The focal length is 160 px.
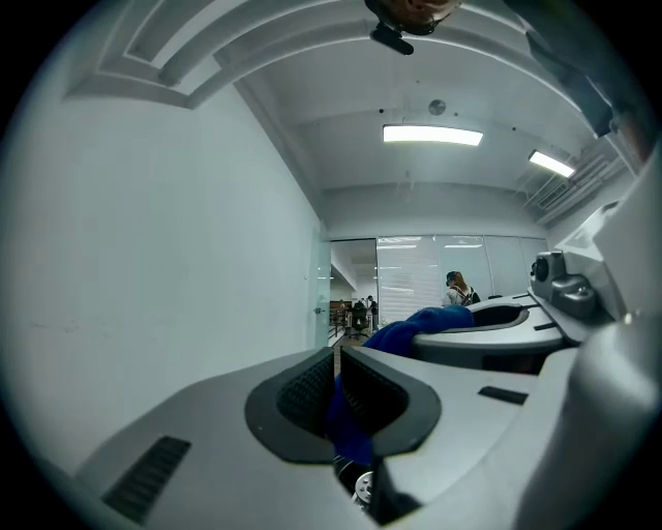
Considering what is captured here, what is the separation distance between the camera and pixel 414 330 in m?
0.105

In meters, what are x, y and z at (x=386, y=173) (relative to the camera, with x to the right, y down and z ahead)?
(0.959, -1.653, 2.415)

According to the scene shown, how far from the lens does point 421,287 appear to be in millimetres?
2484

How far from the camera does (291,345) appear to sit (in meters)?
1.470

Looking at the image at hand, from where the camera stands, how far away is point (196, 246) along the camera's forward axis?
2.131 ft

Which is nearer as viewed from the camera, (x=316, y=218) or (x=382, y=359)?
(x=382, y=359)

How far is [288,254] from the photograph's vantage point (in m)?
1.576

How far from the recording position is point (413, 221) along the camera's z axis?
8.512 ft

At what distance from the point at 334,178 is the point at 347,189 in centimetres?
37.5

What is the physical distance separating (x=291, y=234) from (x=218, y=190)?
3.055 feet

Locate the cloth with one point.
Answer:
(345, 424)

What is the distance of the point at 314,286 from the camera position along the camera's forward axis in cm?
221.0

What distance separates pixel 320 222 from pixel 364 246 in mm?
1034

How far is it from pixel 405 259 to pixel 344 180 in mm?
1812

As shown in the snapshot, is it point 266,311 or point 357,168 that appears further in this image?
point 357,168

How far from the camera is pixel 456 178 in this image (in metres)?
2.240

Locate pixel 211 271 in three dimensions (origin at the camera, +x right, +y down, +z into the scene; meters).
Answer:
(-0.666, 0.024, 0.740)

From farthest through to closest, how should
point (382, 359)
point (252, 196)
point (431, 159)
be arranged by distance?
point (431, 159) → point (252, 196) → point (382, 359)
